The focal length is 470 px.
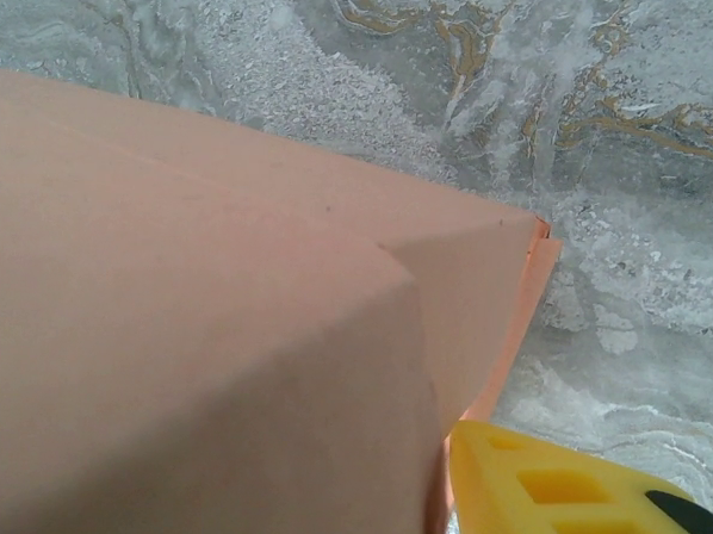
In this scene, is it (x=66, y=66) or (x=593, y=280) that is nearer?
(x=593, y=280)

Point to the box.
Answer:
[198,342]

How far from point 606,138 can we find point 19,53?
34.8cm

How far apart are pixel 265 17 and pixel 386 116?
87mm

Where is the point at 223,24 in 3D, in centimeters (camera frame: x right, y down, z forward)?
(-6.7, -12.2, 23.5)

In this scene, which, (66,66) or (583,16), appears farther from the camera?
(66,66)

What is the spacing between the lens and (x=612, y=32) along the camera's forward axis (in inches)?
6.34

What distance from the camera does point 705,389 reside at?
0.138 metres

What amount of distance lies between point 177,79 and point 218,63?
0.089 ft

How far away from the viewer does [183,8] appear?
0.812ft

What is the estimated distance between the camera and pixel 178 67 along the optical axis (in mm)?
243

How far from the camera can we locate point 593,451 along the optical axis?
0.148m

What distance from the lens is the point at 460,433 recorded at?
0.084 metres

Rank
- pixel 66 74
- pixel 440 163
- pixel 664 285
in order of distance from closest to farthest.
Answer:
pixel 664 285
pixel 440 163
pixel 66 74

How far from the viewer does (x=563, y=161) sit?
16.2 cm

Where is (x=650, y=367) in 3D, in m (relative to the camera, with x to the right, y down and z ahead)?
(0.093, 0.032, 0.144)

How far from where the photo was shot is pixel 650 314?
146 mm

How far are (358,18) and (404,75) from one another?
0.124ft
